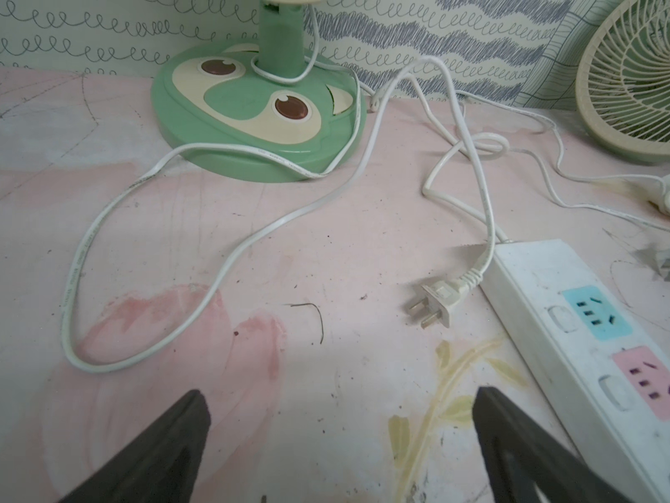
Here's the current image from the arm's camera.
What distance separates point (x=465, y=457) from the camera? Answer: 15.1 cm
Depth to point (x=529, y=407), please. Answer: 17.2 cm
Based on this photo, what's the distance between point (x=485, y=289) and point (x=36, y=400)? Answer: 27.5 cm
